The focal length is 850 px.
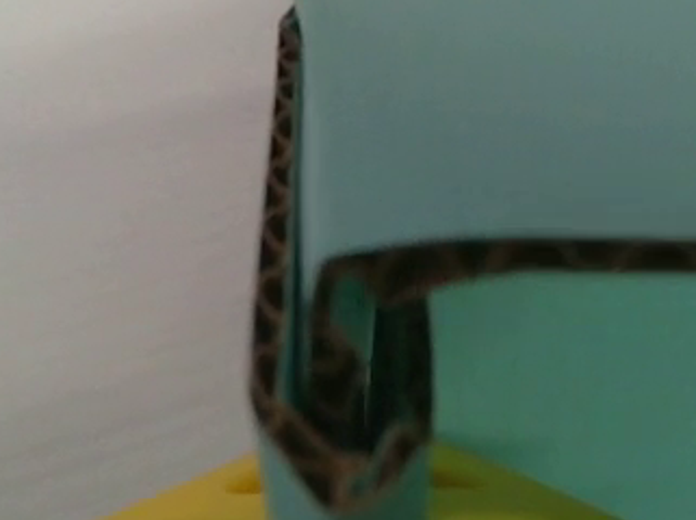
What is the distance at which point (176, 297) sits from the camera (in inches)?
5.88

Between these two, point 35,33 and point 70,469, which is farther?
point 35,33

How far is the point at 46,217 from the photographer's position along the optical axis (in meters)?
0.156

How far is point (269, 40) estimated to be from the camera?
17.5cm

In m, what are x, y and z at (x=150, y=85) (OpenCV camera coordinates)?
(-0.040, -0.035, 0.170)

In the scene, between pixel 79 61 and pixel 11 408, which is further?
pixel 79 61

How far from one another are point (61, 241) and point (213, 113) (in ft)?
0.124

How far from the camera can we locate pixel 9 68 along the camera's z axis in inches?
6.77

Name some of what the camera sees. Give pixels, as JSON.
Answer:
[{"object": "paper box", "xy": [668, 367]}]

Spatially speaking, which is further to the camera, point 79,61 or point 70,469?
point 79,61

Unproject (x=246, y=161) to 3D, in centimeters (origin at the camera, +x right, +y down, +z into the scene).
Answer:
(-1.9, -1.9, 16.2)

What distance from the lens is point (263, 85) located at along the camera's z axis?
0.557 ft

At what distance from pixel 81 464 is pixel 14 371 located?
0.020 meters

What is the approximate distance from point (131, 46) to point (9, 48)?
0.025 meters

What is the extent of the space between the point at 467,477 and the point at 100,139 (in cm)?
10.9

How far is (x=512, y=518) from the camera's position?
0.246 feet

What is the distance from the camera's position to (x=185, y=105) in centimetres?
16.8

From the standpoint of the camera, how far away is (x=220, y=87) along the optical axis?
0.557 ft
